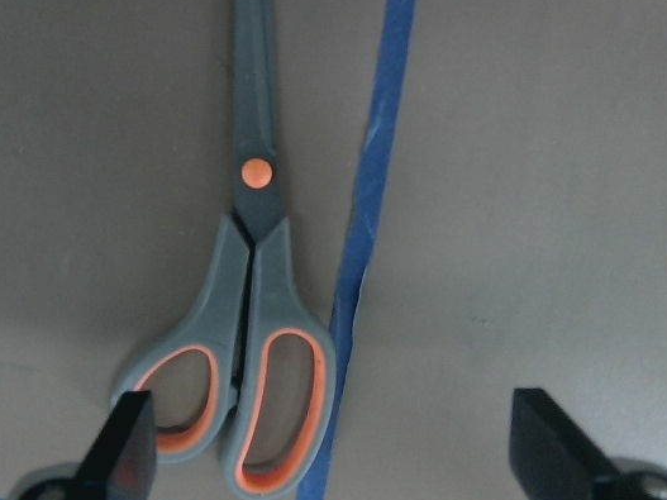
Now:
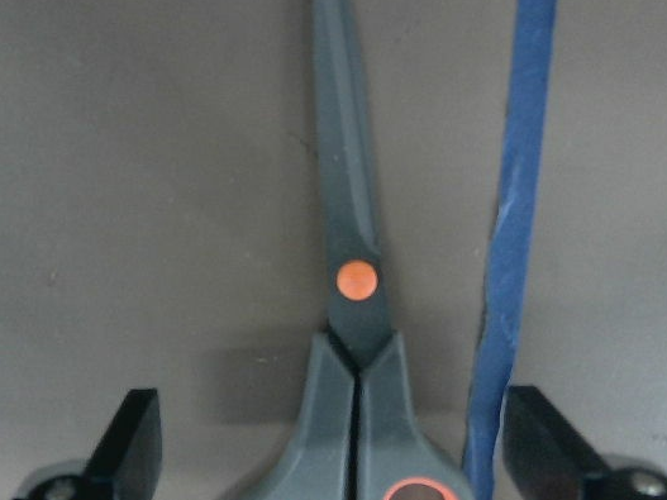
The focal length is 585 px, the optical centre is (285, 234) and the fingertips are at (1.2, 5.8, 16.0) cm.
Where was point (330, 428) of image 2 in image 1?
[229, 284]
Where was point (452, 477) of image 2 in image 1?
[318, 331]
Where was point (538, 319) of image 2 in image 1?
[392, 218]
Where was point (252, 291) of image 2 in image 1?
[177, 177]
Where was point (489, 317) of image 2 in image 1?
[355, 214]
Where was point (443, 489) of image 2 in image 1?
[311, 339]
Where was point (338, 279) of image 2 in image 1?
[242, 171]
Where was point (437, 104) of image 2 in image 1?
[327, 47]
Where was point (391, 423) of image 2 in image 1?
[275, 285]
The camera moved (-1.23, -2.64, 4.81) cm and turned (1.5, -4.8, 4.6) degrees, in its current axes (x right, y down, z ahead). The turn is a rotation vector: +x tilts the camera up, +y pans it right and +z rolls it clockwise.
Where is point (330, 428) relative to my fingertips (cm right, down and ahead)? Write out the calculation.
Match in image 1: (229, 284)
Lens distortion: small
Without the rotation = (229, 284) rotated by (-1.5, 4.8, -4.6) degrees = (283, 302)
Disparity in y = 302 - 428 = -126 px
Pixels from centre = 302 - 234 = 68 px
Depth = (focal length × move down - pixels from centre × move ahead) / disparity = (585 × (-2.64) - 68 × 4.81) / (-126) = (-1544.4 - 327.08) / (-126) = -1871.48 / (-126) = 14.9 cm
Right of the camera = (x - centre x) × depth / focal length = (330 - 285) × 14.9 / 585 = 1.1 cm
Down from the camera = (y - centre y) × depth / focal length = (428 - 234) × 14.9 / 585 = 4.9 cm
Offset = (right, down, depth) - fingertips = (1.1, 4.9, 14.9) - (1.2, 5.8, 16.0) = (-0.1, -0.9, -1.1) cm
Between the fingers? maybe
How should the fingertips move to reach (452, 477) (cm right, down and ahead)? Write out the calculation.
Match in image 1: (318, 331)
Lens distortion: small
Without the rotation = (318, 331) rotated by (-1.5, 4.8, -4.6) degrees = (376, 343)
Disparity in y = 343 - 477 = -134 px
Pixels from centre = 343 - 234 = 109 px
Depth = (focal length × move down - pixels from centre × move ahead) / disparity = (585 × (-2.64) - 109 × 4.81) / (-134) = (-1544.4 - 524.29) / (-134) = -2068.69 / (-134) = 15.4 cm
Right of the camera = (x - centre x) × depth / focal length = (452 - 285) × 15.4 / 585 = 4.4 cm
Down from the camera = (y - centre y) × depth / focal length = (477 - 234) × 15.4 / 585 = 6.4 cm
Offset = (right, down, depth) - fingertips = (4.4, 6.4, 15.4) - (1.2, 5.8, 16.0) = (3.2, 0.6, -0.6) cm
Between the fingers? maybe
